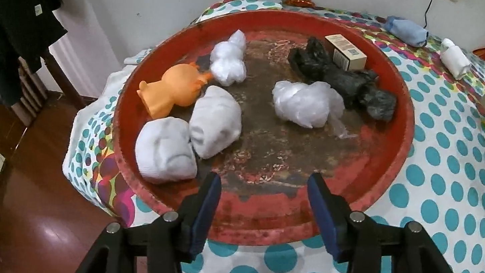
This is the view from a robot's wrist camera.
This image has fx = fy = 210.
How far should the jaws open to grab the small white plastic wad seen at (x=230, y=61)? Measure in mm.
41 mm
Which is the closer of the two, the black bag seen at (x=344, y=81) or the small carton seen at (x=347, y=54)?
the black bag
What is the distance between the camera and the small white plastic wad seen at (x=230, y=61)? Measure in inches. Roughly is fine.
9 in
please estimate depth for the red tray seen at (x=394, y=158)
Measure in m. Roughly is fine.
0.13 m
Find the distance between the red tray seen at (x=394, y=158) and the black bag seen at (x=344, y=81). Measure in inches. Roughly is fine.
4 in
